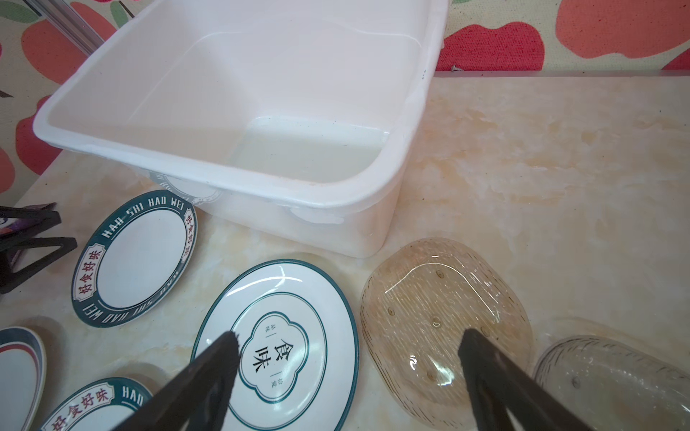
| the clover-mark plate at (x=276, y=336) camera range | 26.8 centimeters |
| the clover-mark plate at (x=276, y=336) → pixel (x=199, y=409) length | 20.7 centimeters |
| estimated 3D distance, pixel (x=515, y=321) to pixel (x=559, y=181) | 16.8 centimeters |
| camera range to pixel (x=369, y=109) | 35.4 centimeters |
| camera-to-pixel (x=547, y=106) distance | 33.6 centimeters |
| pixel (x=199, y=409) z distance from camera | 7.8 centimeters |
